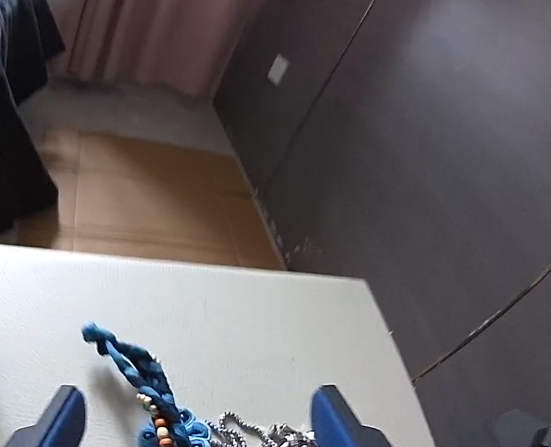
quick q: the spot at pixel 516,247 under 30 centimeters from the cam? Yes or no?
no
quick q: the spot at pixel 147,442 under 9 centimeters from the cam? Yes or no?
no
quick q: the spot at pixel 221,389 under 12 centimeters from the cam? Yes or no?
no
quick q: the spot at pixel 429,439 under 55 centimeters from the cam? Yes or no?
yes
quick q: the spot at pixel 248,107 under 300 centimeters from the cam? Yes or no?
yes
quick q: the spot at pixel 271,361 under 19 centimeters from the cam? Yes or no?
no
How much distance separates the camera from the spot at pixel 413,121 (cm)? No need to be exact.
The z-distance from the camera to the spot at pixel 413,121 is 75 centimeters.
